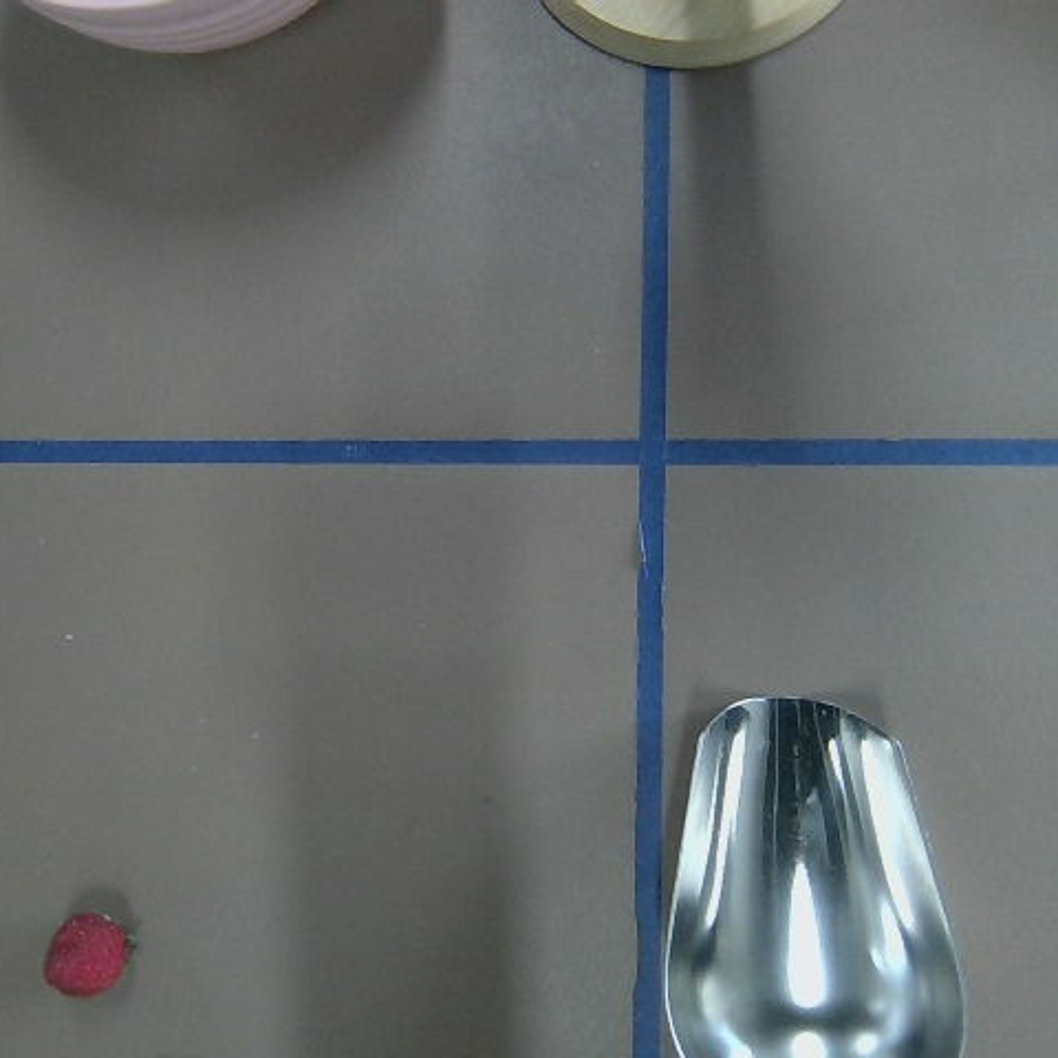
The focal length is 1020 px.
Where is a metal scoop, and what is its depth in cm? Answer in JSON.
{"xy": [810, 946], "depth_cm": 35.8}
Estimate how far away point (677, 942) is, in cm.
36.6
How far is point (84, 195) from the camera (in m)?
0.447
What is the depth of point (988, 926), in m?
0.370
